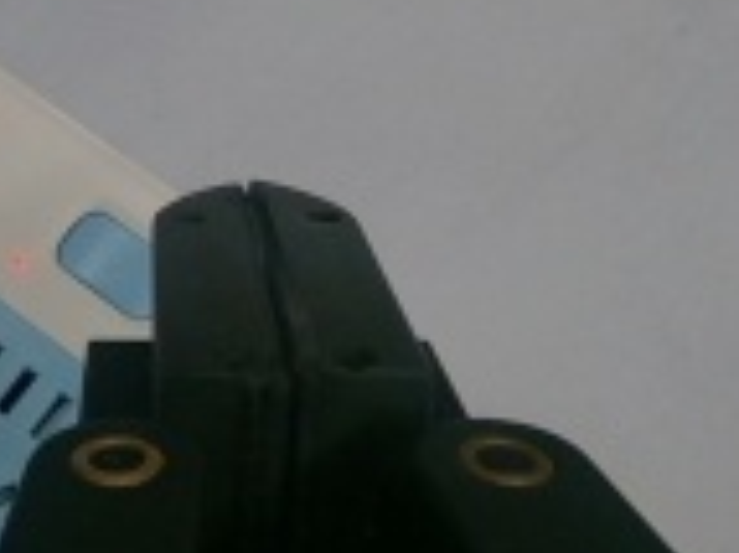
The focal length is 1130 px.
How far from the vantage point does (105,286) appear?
0.167 meters

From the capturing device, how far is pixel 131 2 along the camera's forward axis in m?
0.216

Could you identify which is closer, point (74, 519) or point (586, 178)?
point (74, 519)

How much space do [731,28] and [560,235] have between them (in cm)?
6.7

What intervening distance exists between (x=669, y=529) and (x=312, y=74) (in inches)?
4.13

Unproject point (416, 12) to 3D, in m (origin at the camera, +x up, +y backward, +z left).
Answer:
(0.054, -0.234, -0.009)

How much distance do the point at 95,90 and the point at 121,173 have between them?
0.132 feet

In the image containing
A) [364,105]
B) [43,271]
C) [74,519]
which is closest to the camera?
[74,519]

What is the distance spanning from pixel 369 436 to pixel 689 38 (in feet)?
0.633

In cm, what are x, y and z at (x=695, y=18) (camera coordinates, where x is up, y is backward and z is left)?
(5.5, -25.4, -6.7)

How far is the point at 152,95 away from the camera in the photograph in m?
0.210

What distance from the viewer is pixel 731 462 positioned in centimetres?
22.2

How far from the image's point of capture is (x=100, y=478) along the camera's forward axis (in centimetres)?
6.9

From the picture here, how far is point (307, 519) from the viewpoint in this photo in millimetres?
81

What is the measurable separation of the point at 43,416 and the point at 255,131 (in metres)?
0.079

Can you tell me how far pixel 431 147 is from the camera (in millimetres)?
225

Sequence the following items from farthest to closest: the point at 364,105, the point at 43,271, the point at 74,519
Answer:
the point at 364,105 > the point at 43,271 > the point at 74,519

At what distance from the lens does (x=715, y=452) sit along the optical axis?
222mm

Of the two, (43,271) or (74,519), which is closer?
(74,519)

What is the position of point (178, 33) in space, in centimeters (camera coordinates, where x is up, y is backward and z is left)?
(4.8, -21.6, 3.8)

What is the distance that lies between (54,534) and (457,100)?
17.8 cm

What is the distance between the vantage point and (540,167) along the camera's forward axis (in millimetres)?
231
